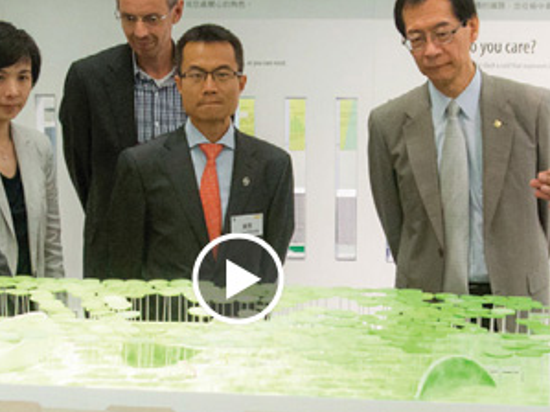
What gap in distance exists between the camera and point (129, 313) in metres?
2.51

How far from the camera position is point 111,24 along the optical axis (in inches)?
184

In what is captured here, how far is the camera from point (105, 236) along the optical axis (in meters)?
3.61

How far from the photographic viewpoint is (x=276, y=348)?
2236mm

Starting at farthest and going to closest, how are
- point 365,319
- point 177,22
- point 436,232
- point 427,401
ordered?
point 177,22 > point 436,232 > point 365,319 > point 427,401

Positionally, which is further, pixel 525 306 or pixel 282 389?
pixel 525 306

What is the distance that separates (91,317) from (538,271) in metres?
1.47

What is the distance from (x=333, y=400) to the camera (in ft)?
6.34

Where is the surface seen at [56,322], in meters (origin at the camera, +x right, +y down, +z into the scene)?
(-0.45, 0.24, 2.36)

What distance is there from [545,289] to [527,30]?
1.43 m

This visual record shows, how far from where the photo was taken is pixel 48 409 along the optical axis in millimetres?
2294

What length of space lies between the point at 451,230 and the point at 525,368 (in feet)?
4.01

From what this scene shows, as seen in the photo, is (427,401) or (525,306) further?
(525,306)

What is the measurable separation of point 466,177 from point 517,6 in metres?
1.33

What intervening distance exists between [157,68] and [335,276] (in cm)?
124

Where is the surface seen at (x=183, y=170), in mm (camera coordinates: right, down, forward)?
(-274, -106, 3497)

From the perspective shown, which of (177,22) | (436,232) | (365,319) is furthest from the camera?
(177,22)

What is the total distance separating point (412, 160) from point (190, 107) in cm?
68

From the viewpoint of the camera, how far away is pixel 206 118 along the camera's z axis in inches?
139

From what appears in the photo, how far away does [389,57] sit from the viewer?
4.56 meters

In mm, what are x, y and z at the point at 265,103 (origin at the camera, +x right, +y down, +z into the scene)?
(-37, -403, 4681)

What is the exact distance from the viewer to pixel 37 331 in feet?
7.47

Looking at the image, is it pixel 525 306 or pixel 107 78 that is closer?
pixel 525 306
